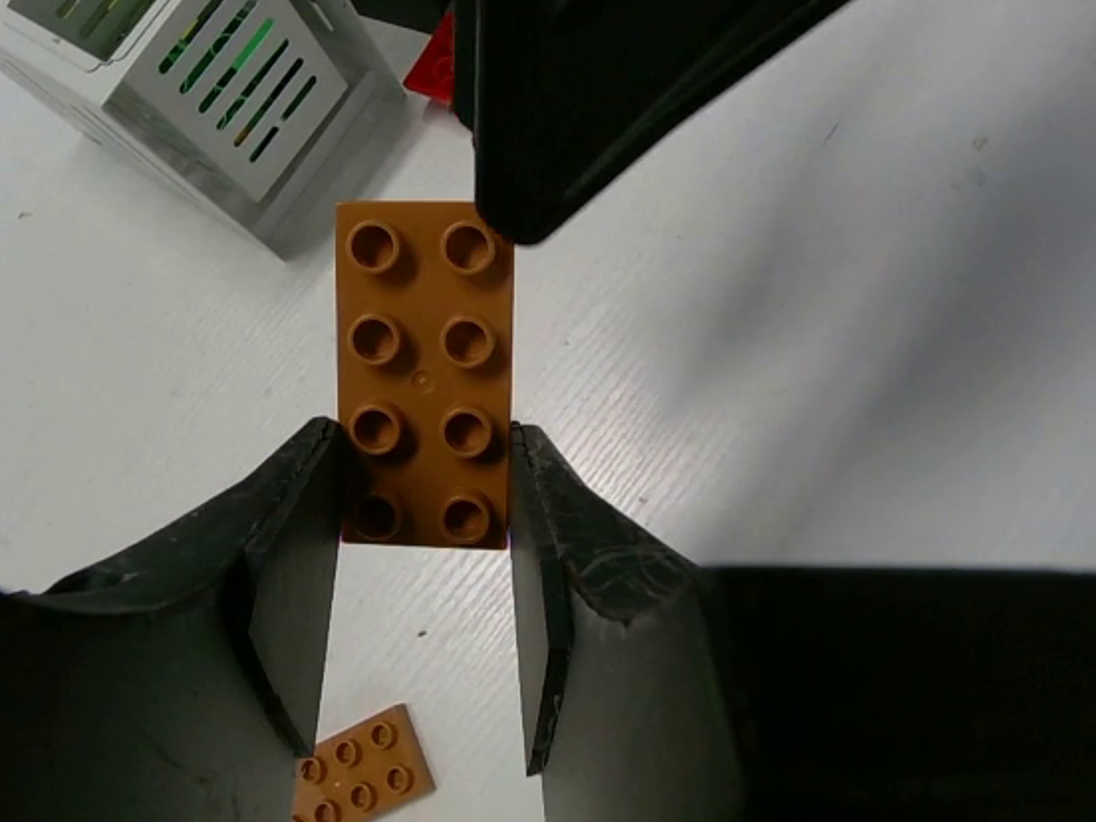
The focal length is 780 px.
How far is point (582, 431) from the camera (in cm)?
31.5
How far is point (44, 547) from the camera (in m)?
0.386
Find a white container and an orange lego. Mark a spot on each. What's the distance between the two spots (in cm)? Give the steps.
White container: at (167, 6), depth ~ 28.3 cm
Orange lego: at (423, 271), depth ~ 13.5 cm
Difference across the image ~ 15.0 cm
Depth difference = 28.3 - 13.5 = 14.8 cm
Total distance = sqrt(difference across the image**2 + depth difference**2) = sqrt(15.0**2 + 14.8**2) = 21.1 cm
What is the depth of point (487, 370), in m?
0.136
